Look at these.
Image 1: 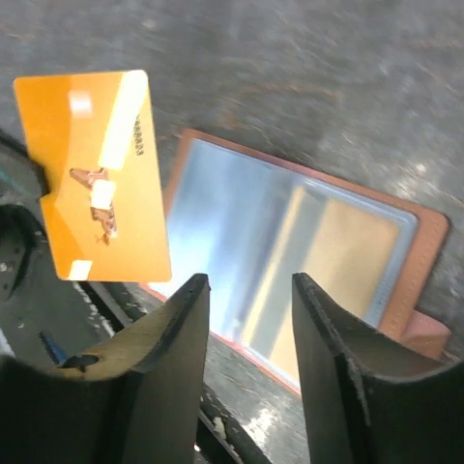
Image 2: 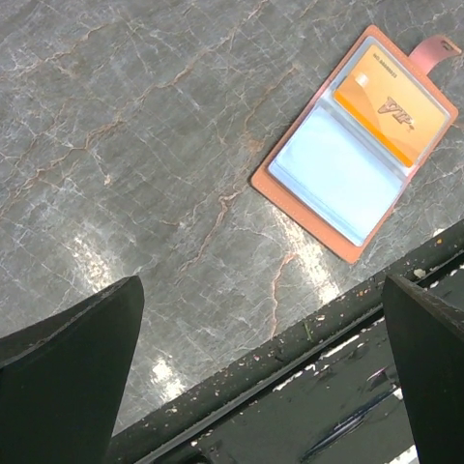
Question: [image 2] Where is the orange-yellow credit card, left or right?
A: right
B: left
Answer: A

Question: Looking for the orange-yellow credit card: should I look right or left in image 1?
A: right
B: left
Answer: B

